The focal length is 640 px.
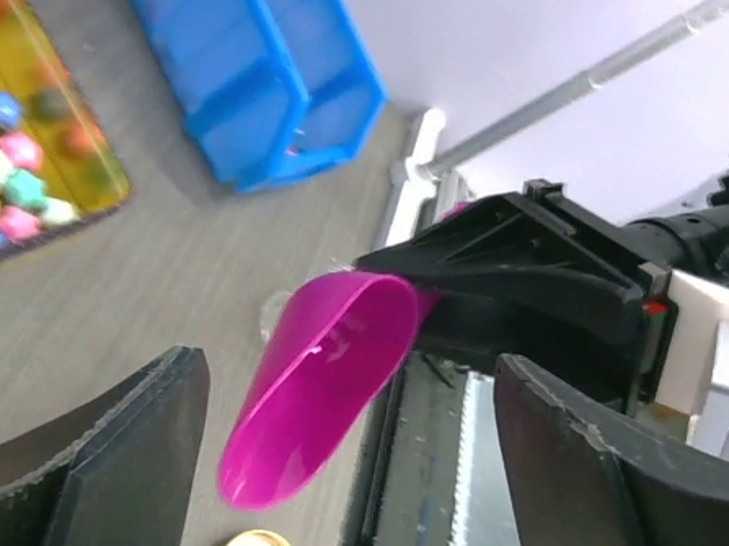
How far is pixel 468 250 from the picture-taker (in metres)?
0.28

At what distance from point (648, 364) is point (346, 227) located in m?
0.45

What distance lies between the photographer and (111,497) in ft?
0.29

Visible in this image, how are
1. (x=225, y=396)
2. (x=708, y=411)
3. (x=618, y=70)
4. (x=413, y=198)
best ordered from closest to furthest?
(x=708, y=411)
(x=225, y=396)
(x=618, y=70)
(x=413, y=198)

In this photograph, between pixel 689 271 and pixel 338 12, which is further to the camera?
pixel 338 12

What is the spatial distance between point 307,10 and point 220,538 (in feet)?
1.48

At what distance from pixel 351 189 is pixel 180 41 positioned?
0.26 metres

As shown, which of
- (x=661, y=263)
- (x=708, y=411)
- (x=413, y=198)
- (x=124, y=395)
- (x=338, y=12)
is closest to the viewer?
(x=124, y=395)

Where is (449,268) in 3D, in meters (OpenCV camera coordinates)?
(0.037, -0.002, 0.278)

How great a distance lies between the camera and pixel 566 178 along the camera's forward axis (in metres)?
0.99

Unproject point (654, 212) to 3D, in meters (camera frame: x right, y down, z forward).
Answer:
(0.421, -0.087, 0.928)

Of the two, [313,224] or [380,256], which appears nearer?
[380,256]

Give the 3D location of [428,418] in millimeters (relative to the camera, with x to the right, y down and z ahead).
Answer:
(66, 150, 663)

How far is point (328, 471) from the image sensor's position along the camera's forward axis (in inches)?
20.06

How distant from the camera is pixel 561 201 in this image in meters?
0.29

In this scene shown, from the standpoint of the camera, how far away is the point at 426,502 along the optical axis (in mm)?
603

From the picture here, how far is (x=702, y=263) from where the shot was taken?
0.923ft

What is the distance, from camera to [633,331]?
0.793ft

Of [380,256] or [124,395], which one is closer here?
[124,395]

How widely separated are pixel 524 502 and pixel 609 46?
0.85m

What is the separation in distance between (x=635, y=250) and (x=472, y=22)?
67.1 centimetres

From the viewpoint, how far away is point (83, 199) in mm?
391

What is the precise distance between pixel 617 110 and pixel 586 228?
0.71 meters
